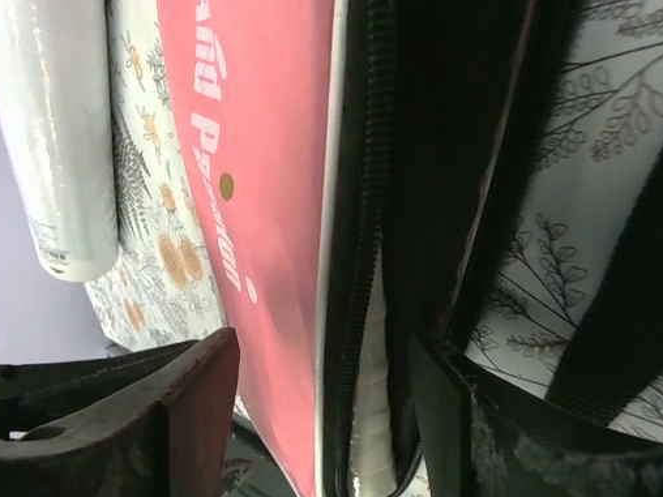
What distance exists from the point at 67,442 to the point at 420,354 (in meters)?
0.09

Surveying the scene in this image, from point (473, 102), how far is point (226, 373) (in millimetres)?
89

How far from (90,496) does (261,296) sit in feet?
0.33

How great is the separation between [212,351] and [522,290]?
7.8 cm

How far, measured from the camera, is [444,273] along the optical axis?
13.4 cm

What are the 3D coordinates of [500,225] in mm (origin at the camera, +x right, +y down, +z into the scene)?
(41, -6, 125)

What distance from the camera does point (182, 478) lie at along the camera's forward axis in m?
0.09

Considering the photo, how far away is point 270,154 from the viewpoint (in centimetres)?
12.6

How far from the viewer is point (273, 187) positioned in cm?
12.9

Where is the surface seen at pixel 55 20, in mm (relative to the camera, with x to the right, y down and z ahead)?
(-133, -110, 248)

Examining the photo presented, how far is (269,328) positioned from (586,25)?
0.11 m

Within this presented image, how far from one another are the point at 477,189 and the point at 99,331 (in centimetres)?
79.8

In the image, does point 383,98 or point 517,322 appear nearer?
point 383,98

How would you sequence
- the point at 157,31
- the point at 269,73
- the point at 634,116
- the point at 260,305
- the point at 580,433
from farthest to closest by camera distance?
the point at 157,31 → the point at 260,305 → the point at 269,73 → the point at 634,116 → the point at 580,433

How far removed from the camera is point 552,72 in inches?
4.07

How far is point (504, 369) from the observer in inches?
5.50

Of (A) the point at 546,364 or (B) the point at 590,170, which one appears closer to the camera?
(B) the point at 590,170

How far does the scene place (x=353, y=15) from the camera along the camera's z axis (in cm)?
8.9

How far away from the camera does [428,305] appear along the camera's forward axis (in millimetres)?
138

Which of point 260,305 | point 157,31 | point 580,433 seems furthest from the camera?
point 157,31

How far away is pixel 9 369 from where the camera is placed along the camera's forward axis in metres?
0.21

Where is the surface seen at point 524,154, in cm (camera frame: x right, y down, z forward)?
(4.2, -2.1, 11.4)

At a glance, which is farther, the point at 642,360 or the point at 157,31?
the point at 157,31
